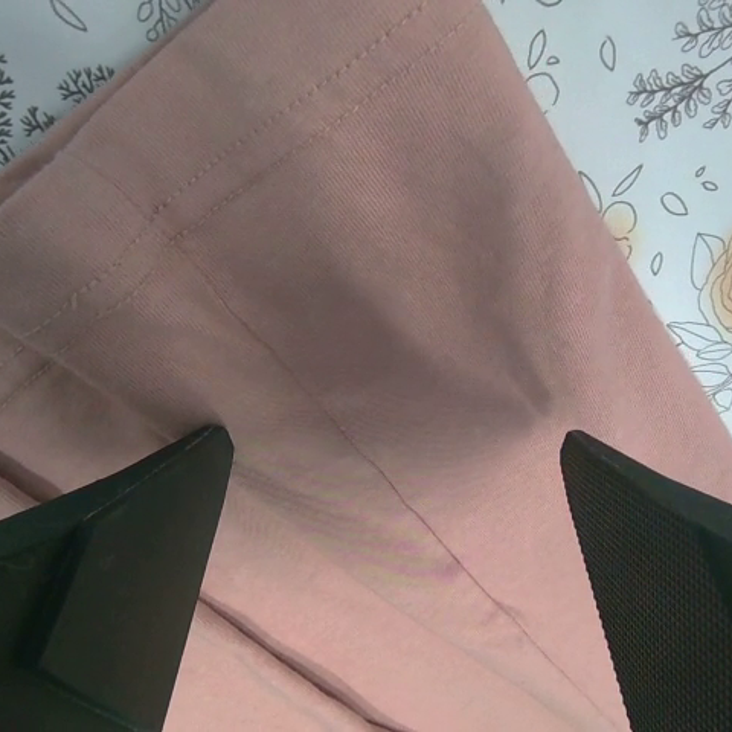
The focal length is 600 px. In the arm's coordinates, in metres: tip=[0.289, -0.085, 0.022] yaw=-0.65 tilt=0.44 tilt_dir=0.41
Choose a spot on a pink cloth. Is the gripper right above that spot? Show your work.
Pink cloth: pixel (317, 235)
Where the gripper would land: (380, 420)
Error right in the image ≈ -0.013 m
Error up in the image ≈ 0.050 m
Image right, in the arm's axes = (cos(yaw), sin(yaw)) = (cos(-0.65), sin(-0.65)) = (0.796, -0.605)
Image up, in the arm's axes = (-sin(yaw), cos(yaw)) = (0.605, 0.796)
Move = error right · image right + error up · image up = -0.013 · (0.796, -0.605) + 0.050 · (0.605, 0.796) = (0.020, 0.048) m
Target = tip + move = (0.289, -0.085) + (0.020, 0.048) = (0.309, -0.037) m
Length of the move = √(0.020² + 0.048²) = 0.052 m
Lined up (within 0.02 m)? 0.052 ≥ 0.02, so no
